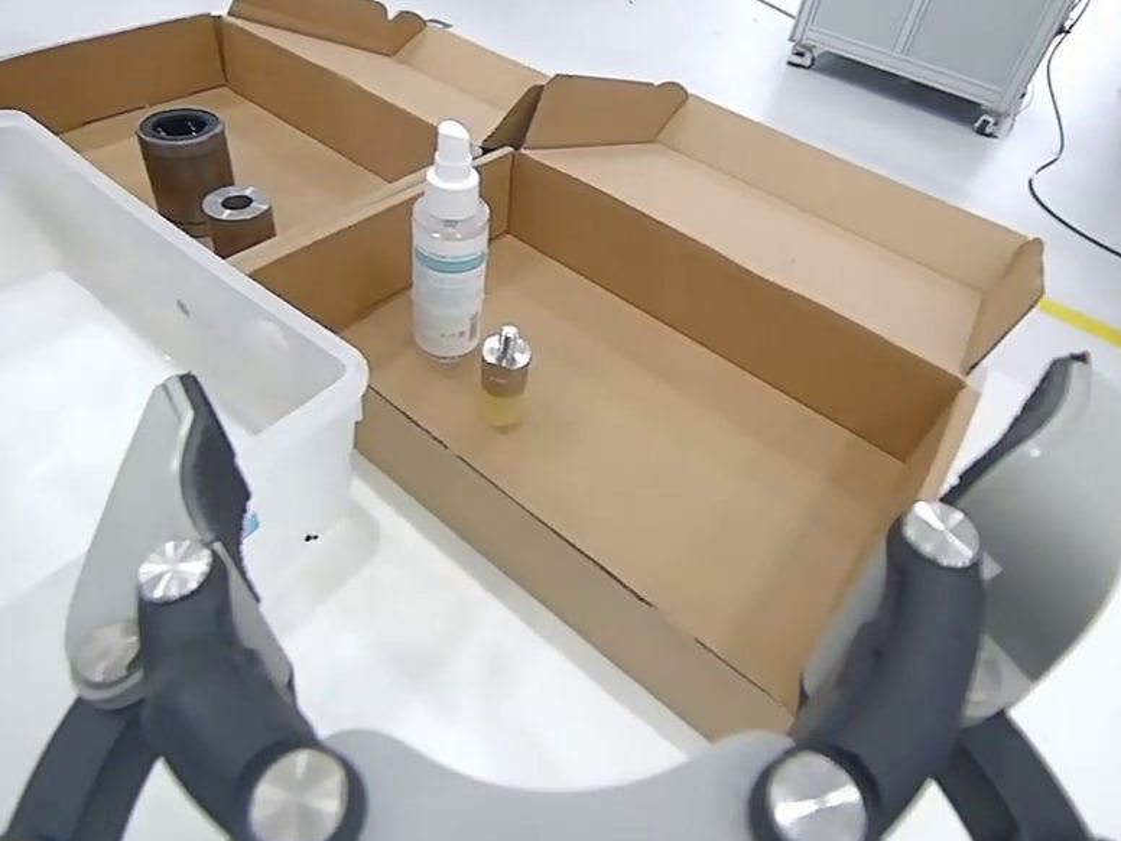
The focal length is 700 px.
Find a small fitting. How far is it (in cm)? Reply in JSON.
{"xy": [501, 385], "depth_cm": 36.0}
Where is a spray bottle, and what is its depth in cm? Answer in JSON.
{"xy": [448, 255], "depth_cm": 35.9}
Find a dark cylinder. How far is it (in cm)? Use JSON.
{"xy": [181, 164], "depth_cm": 42.4}
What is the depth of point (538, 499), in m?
0.35
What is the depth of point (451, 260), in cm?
36.1
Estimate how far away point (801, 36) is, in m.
2.82
